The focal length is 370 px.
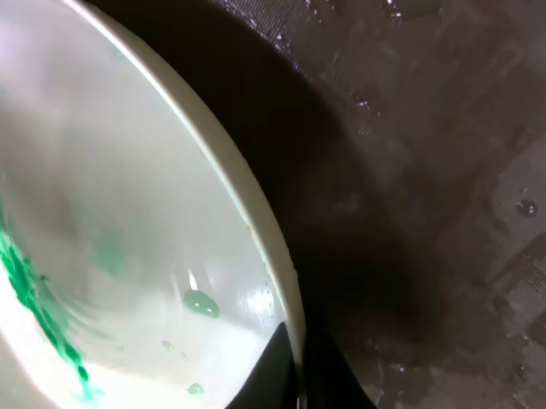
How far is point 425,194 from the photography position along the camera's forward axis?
71mm

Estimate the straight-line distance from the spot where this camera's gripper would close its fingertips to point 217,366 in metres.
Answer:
0.03

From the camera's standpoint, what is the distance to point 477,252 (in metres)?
0.07

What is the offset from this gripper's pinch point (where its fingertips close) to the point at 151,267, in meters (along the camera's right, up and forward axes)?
(-0.043, 0.016, 0.019)

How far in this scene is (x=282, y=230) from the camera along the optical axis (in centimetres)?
9.0

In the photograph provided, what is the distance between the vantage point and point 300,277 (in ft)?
0.30

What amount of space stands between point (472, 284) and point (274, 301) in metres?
0.05

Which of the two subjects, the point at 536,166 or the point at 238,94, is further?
the point at 238,94

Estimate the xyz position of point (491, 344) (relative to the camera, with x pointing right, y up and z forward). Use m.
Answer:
(0.048, -0.031, 0.076)

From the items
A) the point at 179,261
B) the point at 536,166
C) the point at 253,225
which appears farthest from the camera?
the point at 179,261

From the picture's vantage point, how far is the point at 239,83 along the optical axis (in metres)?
0.08

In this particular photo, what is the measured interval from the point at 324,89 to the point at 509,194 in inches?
1.59

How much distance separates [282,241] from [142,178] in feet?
0.14

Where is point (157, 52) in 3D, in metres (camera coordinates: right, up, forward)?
(-0.027, 0.035, 0.088)

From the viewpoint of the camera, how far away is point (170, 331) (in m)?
0.12

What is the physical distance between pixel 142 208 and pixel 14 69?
5.7cm

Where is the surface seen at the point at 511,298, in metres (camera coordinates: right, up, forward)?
(0.048, -0.019, 0.071)

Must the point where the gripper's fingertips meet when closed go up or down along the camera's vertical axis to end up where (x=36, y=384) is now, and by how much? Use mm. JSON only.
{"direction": "down", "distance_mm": 47}

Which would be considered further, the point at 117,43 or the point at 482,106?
the point at 117,43

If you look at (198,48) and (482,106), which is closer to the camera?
(482,106)

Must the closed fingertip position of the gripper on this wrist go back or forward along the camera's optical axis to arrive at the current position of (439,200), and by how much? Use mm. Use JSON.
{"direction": "back", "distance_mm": 24}

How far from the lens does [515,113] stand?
59mm

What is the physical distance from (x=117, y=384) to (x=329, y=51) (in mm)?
142

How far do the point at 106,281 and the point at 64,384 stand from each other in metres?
0.07

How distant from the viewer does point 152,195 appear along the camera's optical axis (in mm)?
103

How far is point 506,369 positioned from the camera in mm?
77

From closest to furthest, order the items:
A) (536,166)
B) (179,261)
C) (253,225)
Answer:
(536,166) < (253,225) < (179,261)
